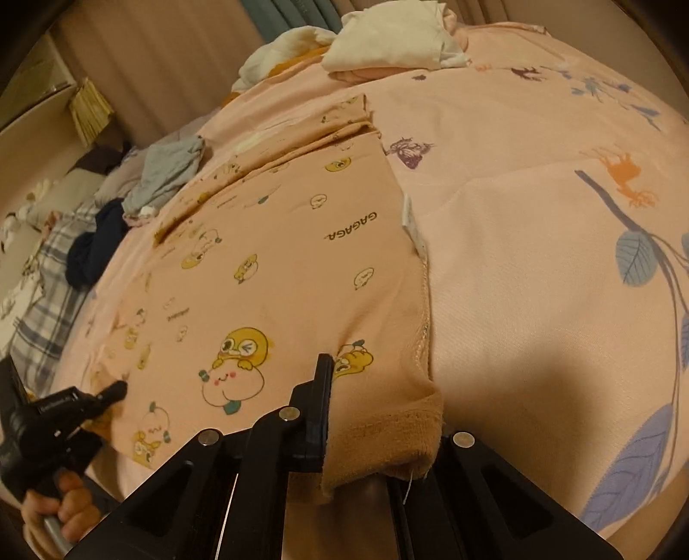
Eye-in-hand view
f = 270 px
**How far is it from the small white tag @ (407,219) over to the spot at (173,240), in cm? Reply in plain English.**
Measured in 3D, the distance from the small white tag @ (407,219) to the spot at (173,240) is 31.6 centimetres.

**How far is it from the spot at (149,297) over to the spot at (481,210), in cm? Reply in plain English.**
Measured in 3D, the distance from the spot at (149,297) to the spot at (481,210) is 30.2 centimetres.

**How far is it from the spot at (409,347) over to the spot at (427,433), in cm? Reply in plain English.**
Measured in 3D, the distance from the spot at (409,347) to the spot at (427,433) is 3.4 centimetres.

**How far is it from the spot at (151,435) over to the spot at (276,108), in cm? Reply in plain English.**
Measured in 3D, the distance from the spot at (151,435) to the spot at (276,108) is 65.0 centimetres.

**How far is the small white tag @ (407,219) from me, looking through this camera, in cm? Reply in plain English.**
Along the camera's viewing axis, the small white tag @ (407,219) is 11.8 centimetres out.

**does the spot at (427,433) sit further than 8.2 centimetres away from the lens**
no

